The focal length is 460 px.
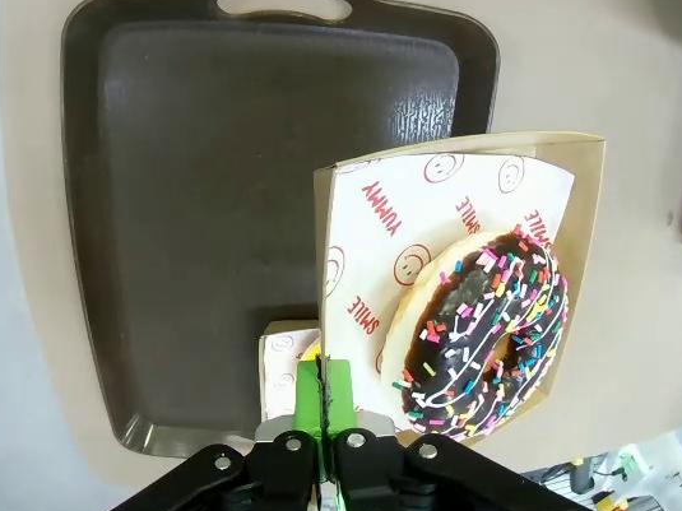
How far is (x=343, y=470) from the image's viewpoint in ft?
0.313

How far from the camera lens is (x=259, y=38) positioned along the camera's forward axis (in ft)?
0.908

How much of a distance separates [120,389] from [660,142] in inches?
21.51

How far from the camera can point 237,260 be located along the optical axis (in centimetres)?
33.9

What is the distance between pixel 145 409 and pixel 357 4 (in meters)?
0.384

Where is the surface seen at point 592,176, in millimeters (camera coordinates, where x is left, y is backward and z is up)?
(-104, -170, 32)

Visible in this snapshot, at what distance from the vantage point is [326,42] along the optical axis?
284 mm

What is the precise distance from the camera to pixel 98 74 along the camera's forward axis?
0.877ft

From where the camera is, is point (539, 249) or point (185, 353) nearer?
point (539, 249)

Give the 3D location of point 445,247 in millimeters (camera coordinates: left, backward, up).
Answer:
(-34, -149, 2)

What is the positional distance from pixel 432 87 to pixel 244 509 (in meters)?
0.288

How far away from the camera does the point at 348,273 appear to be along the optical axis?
0.449 feet

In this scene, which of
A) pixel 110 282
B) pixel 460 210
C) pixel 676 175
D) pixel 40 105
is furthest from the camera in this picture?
pixel 676 175

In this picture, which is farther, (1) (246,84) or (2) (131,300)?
(2) (131,300)

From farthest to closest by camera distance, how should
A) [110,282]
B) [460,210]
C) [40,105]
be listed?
[110,282] → [40,105] → [460,210]

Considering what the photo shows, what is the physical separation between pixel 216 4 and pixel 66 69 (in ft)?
0.344

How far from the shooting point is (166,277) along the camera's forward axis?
33.7cm

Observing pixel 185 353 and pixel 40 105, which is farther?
pixel 185 353

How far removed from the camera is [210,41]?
273mm

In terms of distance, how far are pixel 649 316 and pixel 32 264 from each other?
619 millimetres

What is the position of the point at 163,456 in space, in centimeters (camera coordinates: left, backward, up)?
(17.0, -39.5, -19.6)

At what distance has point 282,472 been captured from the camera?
0.095 meters

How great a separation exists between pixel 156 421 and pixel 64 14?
0.361 m
